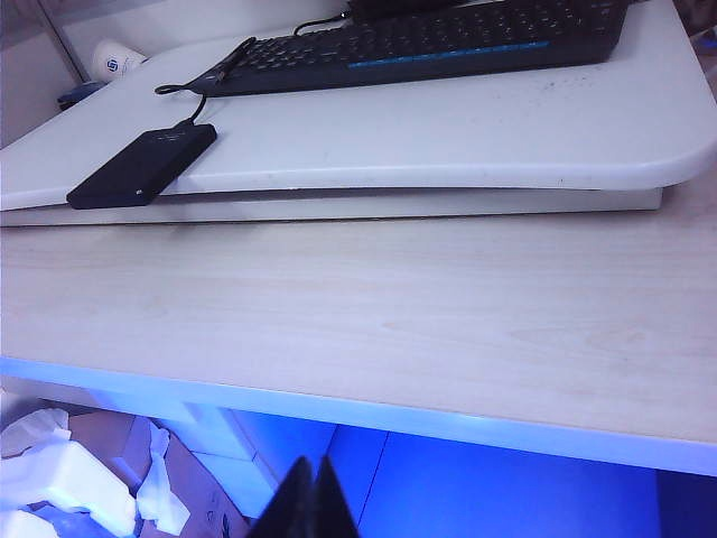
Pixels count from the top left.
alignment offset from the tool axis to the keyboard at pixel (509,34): 124 mm right; 23 mm up.
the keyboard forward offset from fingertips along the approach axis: 419 mm.
